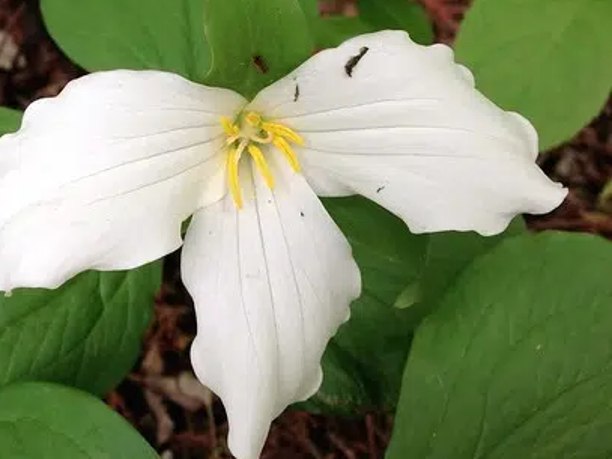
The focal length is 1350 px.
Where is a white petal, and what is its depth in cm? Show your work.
Position in the image: (411, 134)
Edge pixels: (281, 80), (558, 203)
Size in the image = sqrt((558 - 281)^2 + (203 - 80)^2) = 303 px
True size ≈ 5.0 cm
Depth = focal length * true size / size in the image = 1350 * 5.0 / 303 = 22.3 cm
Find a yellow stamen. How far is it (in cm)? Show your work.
Position in the image: (233, 173)
Edge pixels: (232, 148), (236, 206)
Size in the image = sqrt((236 - 232)^2 + (206 - 148)^2) = 58 px
True size ≈ 1.0 cm
Depth = focal length * true size / size in the image = 1350 * 1.0 / 58 = 23.3 cm
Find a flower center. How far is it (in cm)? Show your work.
Position in the image: (251, 143)
Edge pixels: (227, 181), (275, 122)
Size in the image = sqrt((275 - 227)^2 + (181 - 122)^2) = 76 px
True size ≈ 1.3 cm
Depth = focal length * true size / size in the image = 1350 * 1.3 / 76 = 23.1 cm
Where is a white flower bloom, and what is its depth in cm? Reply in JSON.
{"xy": [256, 194], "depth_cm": 23.9}
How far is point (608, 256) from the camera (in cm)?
25.7
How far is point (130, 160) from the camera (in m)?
0.219
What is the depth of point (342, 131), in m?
0.231
